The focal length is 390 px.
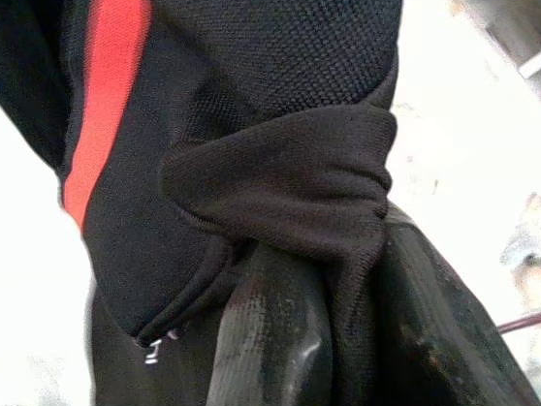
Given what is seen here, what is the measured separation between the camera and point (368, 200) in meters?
0.066

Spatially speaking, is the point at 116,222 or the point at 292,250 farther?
the point at 116,222

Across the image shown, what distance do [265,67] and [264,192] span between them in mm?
22

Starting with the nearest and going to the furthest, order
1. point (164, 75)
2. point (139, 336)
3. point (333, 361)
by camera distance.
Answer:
1. point (333, 361)
2. point (164, 75)
3. point (139, 336)

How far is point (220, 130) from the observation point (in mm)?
83

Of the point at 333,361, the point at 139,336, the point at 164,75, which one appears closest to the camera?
the point at 333,361

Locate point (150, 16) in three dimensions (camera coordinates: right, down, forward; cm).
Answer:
(-2.9, -4.6, 9.4)

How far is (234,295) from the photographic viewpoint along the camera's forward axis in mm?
64

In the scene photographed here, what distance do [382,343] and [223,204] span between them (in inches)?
1.43

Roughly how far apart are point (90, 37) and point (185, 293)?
0.282ft

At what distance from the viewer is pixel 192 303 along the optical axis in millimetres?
102

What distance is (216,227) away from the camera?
0.077 m

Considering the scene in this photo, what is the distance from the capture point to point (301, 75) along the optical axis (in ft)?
0.216

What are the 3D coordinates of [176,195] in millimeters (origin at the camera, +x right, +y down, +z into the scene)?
(-19, -2, 80)

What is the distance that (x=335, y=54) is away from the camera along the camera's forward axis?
0.065 meters

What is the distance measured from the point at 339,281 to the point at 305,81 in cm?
3.4

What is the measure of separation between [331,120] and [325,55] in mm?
11

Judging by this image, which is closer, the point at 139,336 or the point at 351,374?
the point at 351,374

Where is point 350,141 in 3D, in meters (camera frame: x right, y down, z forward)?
(0.013, -0.010, 0.065)

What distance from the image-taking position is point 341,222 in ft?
0.212

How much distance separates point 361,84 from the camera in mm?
67

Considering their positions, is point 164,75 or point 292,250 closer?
point 292,250
